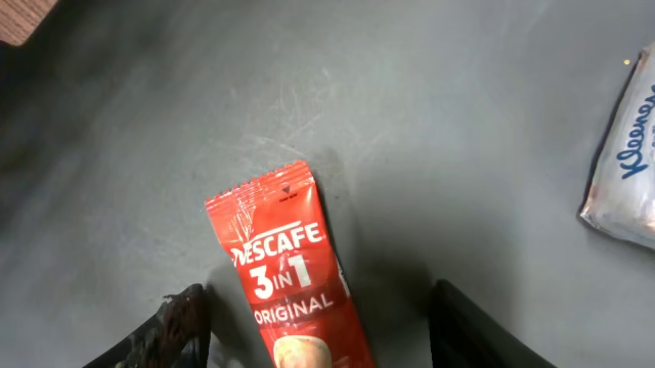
Operator: How far forward until the jaws are level with the packet located at column 267, row 214?
Robot: 0.9 cm
Operator: To center the gripper's aim on the packet located at column 267, row 214, which vertical direction in the camera picture?
Robot: up
Operator: Is the packet located at column 267, row 214 right of the gripper or left of it?
Robot: left
